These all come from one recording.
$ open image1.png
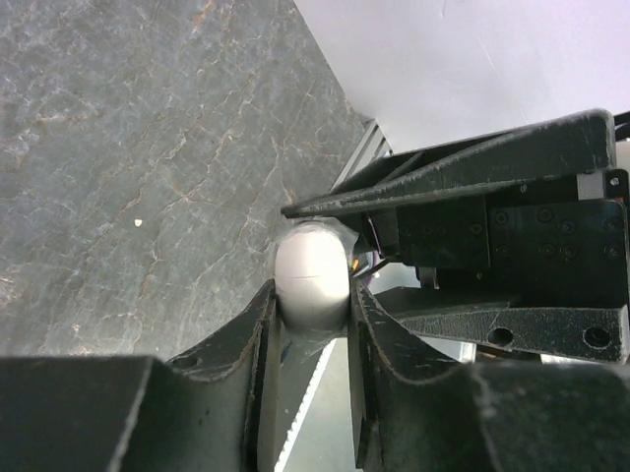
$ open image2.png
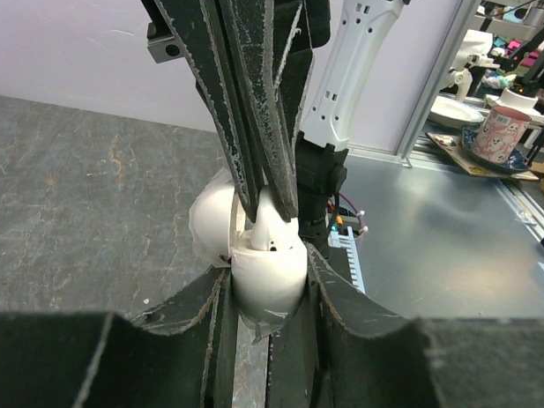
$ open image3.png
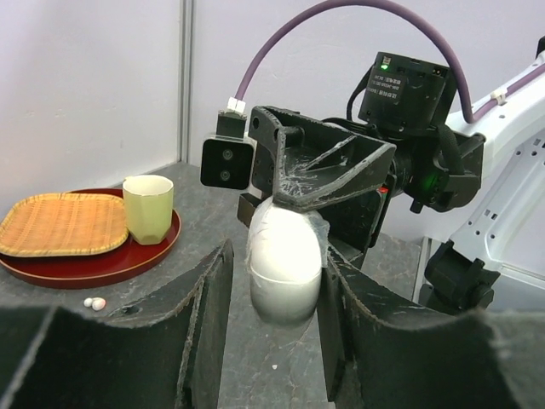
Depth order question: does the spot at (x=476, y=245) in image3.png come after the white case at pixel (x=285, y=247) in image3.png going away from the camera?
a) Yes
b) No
a
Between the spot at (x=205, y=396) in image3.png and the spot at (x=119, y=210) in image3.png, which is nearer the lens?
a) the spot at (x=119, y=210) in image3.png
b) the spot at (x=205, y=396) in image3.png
b
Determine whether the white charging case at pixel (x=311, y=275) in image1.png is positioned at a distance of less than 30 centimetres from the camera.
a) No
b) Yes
b
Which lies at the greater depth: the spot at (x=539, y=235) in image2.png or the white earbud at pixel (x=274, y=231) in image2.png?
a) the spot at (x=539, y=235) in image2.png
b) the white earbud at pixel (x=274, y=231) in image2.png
a
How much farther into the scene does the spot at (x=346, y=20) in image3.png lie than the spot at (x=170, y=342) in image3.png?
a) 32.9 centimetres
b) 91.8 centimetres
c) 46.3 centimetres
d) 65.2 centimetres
d
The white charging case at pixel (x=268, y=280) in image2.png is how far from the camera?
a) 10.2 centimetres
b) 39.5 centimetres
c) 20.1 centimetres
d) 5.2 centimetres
a
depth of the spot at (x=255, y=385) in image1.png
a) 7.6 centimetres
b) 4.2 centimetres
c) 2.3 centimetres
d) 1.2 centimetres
a
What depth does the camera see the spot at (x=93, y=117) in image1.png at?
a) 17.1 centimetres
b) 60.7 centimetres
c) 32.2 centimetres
c
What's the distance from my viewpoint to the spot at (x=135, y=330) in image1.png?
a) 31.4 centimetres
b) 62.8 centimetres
a
